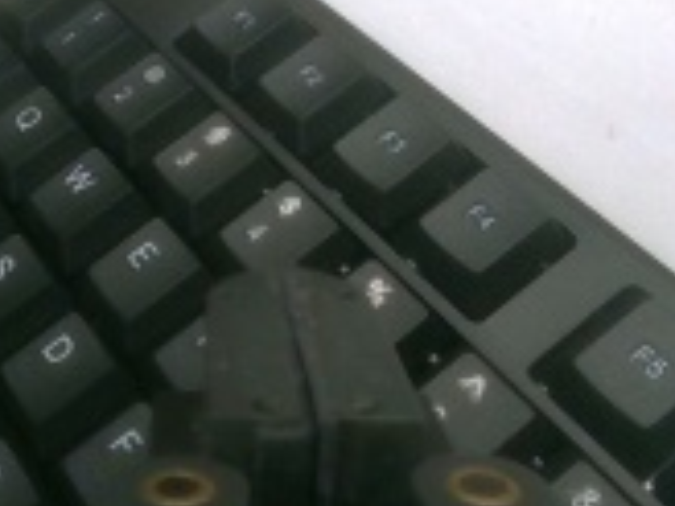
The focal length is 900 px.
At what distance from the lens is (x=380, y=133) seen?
0.140 m

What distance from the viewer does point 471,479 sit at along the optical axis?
0.072m

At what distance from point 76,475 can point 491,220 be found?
0.068 meters

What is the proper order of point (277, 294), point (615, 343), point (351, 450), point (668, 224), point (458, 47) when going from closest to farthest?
point (351, 450)
point (277, 294)
point (615, 343)
point (668, 224)
point (458, 47)

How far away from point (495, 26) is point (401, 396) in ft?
0.381

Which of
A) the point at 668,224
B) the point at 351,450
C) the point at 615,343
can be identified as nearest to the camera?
the point at 351,450

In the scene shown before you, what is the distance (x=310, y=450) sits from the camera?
0.076 metres

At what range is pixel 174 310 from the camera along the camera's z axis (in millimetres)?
130

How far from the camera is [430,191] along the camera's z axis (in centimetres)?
13.8

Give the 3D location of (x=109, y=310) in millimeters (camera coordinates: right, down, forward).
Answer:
(-35, 9, 132)

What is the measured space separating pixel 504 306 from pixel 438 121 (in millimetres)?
32

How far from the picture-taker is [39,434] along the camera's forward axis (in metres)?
0.122

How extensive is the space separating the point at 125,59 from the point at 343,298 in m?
0.075

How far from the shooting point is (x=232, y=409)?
0.076 meters

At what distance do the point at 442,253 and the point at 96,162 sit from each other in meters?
0.058

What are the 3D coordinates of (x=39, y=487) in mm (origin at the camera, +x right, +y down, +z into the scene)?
(-42, 33, 120)

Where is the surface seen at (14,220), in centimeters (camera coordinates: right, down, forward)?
(-5.4, -0.6, 14.4)

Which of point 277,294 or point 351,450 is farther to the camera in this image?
point 277,294

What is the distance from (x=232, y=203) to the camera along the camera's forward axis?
138mm

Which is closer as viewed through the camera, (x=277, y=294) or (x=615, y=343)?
(x=277, y=294)

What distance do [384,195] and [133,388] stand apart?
46mm

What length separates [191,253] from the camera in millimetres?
135
